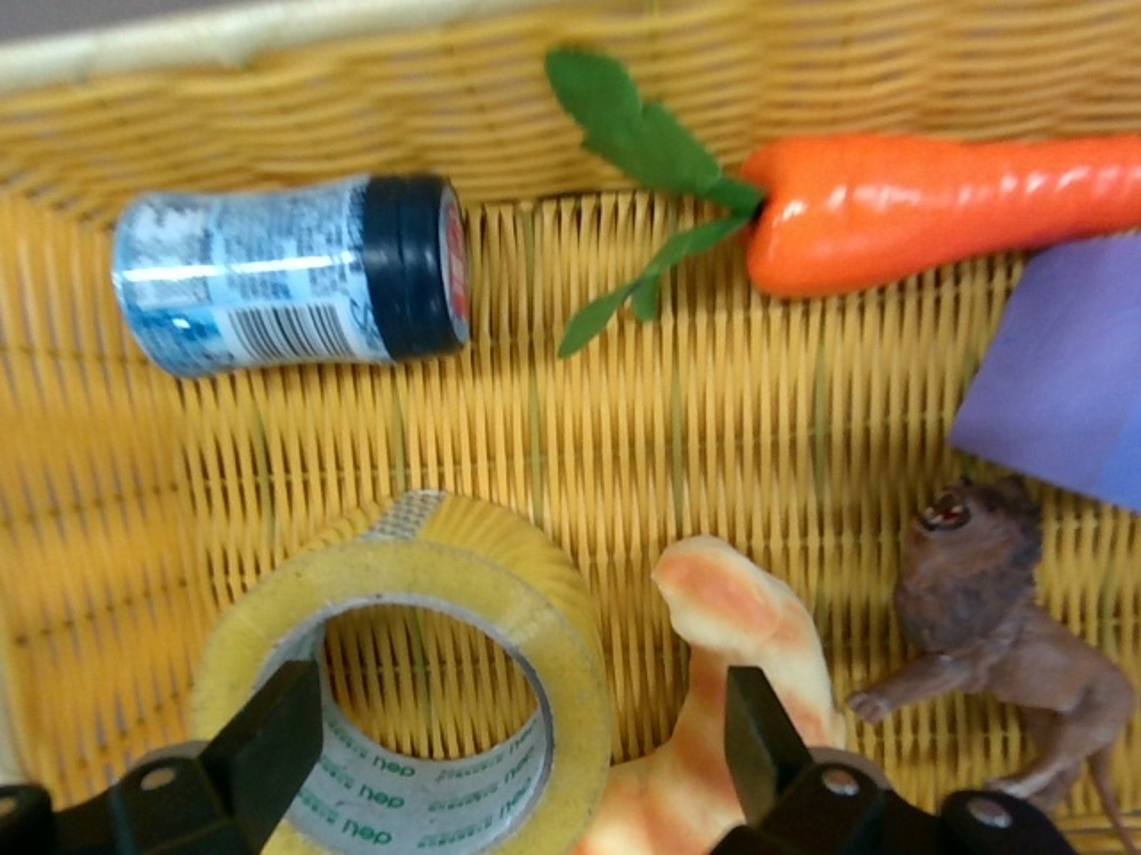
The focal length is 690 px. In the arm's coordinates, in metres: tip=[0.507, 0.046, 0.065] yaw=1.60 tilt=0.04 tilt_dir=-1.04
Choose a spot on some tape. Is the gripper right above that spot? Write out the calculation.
Tape: at (457, 556)
Where the gripper would land: (534, 655)
Error right in the image ≈ -0.018 m
Error up in the image ≈ 0.028 m
Image right, in the arm's axes = (cos(yaw), sin(yaw)) = (cos(1.60), sin(1.60)) = (-0.029, 1.000)
Image up, in the arm's axes = (-sin(yaw), cos(yaw)) = (-1.000, -0.029)
Move = error right * image right + error up * image up = -0.018 * (-0.029, 1.000) + 0.028 * (-1.000, -0.029) = (-0.027, -0.019) m
New position = tip + move = (0.507, 0.046) + (-0.027, -0.019) = (0.480, 0.027) m
Distance to move = sqrt((-0.027)^2 + (-0.019)^2) = 0.033 m
Lined up (within 0.02 m)? 0.033 >= 0.02, so no
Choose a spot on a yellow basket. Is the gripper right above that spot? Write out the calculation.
Yellow basket: at (774, 426)
Where the gripper would land: (534, 655)
Error right in the image ≈ 0.072 m
Error up in the image ≈ 0.053 m
Image right, in the arm's axes = (cos(yaw), sin(yaw)) = (cos(1.60), sin(1.60)) = (-0.029, 1.000)
Image up, in the arm's axes = (-sin(yaw), cos(yaw)) = (-1.000, -0.029)
Move = error right * image right + error up * image up = 0.072 * (-0.029, 1.000) + 0.053 * (-1.000, -0.029) = (-0.055, 0.070) m
New position = tip + move = (0.507, 0.046) + (-0.055, 0.070) = (0.452, 0.116) m
Distance to move = sqrt((-0.055)^2 + 0.070^2) = 0.089 m
Lined up (within 0.02 m)? 0.089 >= 0.02, so no
